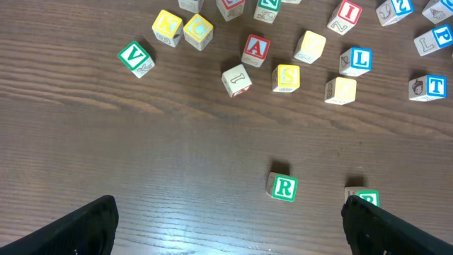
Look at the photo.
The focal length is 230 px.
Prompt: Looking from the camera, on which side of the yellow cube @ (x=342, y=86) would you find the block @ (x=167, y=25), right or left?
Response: Left.

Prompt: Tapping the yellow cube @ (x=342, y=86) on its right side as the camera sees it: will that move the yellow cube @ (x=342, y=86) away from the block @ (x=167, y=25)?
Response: No.

